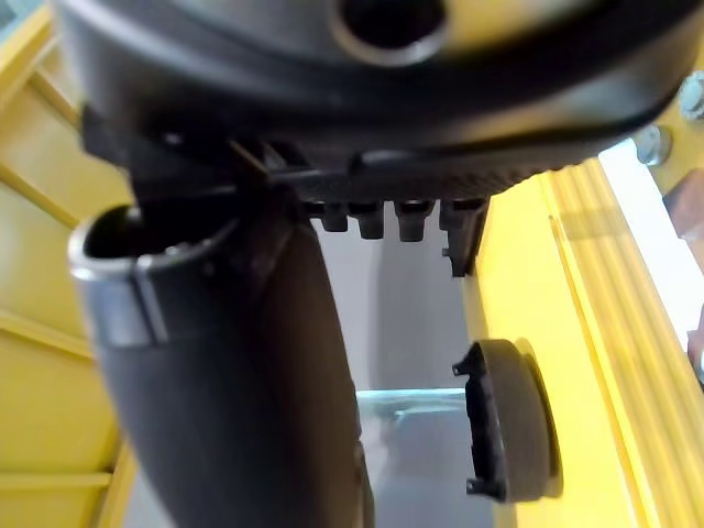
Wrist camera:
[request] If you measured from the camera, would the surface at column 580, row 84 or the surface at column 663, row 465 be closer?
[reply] the surface at column 580, row 84
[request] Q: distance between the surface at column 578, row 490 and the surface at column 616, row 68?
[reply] 10.1 in
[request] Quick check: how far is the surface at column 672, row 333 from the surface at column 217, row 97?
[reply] 8.6 in
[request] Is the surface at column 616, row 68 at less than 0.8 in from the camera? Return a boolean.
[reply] false
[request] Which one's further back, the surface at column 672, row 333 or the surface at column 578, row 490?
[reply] the surface at column 578, row 490
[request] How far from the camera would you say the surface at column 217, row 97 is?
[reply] 1.9 in
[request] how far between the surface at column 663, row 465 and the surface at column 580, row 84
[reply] 7.3 in
